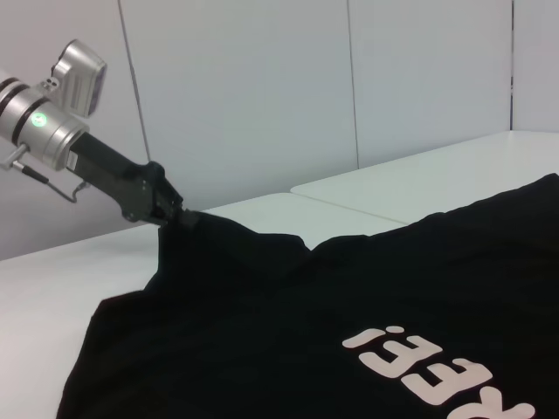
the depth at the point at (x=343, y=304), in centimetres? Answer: Its depth is about 46 centimetres.
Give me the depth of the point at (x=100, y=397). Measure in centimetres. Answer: Somewhere near 36 centimetres.
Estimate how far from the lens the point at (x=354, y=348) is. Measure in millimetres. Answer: That's 392 millimetres.
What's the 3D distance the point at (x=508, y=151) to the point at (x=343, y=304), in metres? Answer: 0.69 metres
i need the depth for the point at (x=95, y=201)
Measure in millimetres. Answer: Somewhere near 819 millimetres.
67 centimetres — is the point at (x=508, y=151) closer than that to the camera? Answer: no
